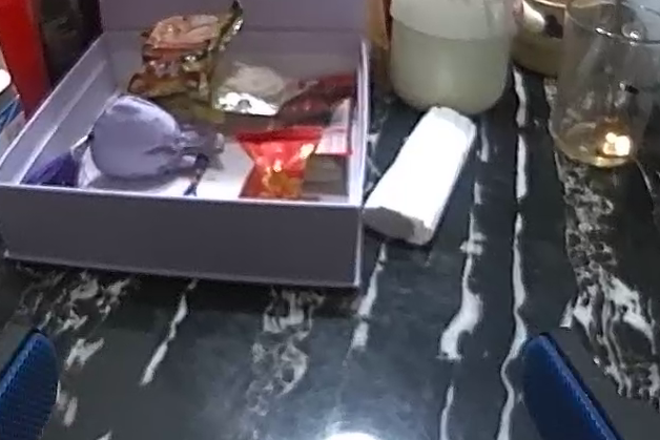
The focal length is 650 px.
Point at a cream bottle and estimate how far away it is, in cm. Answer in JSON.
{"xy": [449, 33], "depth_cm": 45.8}
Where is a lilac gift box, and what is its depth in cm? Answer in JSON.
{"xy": [180, 231], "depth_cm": 35.2}
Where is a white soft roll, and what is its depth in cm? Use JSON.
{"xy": [427, 173], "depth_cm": 41.9}
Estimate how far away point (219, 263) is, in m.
0.362
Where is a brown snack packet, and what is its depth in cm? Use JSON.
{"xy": [188, 55], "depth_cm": 43.9}
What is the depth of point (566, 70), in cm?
44.5
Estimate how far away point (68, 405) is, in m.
0.295
